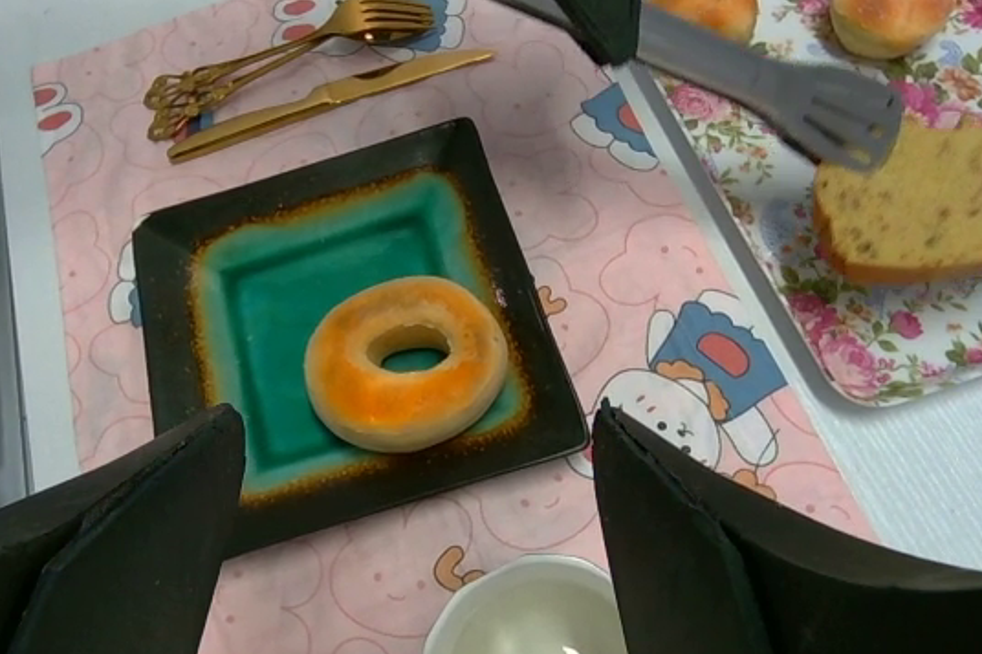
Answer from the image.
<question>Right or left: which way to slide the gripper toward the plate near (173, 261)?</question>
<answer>left</answer>
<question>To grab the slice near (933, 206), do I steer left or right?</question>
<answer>right</answer>
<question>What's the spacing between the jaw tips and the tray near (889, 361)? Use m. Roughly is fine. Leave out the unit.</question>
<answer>0.30</answer>
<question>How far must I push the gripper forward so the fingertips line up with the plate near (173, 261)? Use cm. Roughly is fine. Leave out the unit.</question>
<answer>21</answer>
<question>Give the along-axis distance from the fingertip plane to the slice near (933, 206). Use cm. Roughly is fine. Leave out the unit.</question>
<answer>19</answer>
